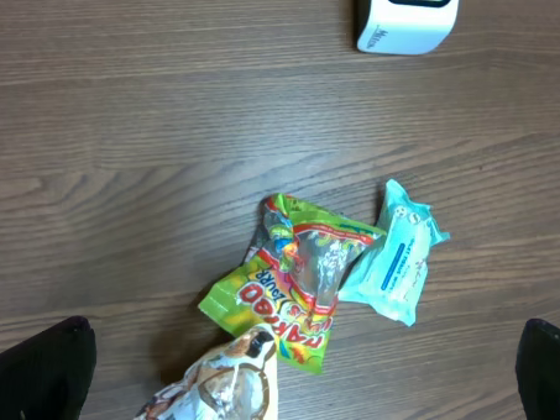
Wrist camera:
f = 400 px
Q1. Which direction, left or right, aligns the end effector with the colorful candy bag @ (278, 290)?
A1. left

Q2. Which direction, left or right, aligns the end effector with the white scanner @ (407, 4)?
A2. right

Q3. Moving forward 50 cm along where it's aimed, does the hand stay short of the white scanner @ (407, 4)? (Y/N)
A3. N

Q4. Robot self-check: advance 30 cm in gripper direction; still short of the colorful candy bag @ (278, 290)? (Y/N)
A4. N

